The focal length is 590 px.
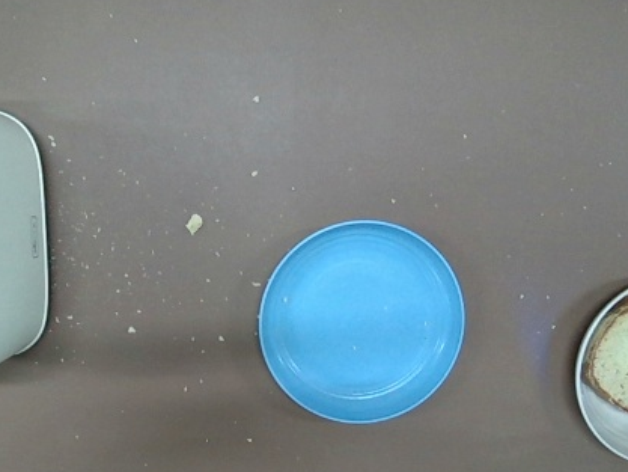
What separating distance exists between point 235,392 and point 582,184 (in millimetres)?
402

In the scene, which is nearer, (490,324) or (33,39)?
(33,39)

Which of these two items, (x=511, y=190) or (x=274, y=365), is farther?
(x=511, y=190)

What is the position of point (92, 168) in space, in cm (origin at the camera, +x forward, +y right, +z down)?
(54.7, -21.2, -6.5)

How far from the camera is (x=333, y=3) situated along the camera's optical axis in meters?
0.565

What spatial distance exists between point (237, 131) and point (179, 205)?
0.089 metres

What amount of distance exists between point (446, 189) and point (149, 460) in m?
0.404

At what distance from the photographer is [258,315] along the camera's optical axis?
1.884 ft

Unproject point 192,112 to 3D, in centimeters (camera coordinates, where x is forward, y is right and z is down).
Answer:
(55.5, -11.6, -11.7)

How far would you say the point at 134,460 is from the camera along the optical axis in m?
0.568

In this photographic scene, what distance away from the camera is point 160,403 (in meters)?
0.568

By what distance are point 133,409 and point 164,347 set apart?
0.237 feet

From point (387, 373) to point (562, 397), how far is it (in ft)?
0.616

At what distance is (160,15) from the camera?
0.547 m

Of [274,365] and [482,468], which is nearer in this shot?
[274,365]

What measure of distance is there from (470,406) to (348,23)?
39.8 centimetres

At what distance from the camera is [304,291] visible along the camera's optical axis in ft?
1.875

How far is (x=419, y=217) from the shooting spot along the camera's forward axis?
23.15 inches

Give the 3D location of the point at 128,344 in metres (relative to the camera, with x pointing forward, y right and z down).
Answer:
(0.561, -0.184, 0.108)

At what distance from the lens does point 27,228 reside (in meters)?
0.489

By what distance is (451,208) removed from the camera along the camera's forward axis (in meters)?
0.591
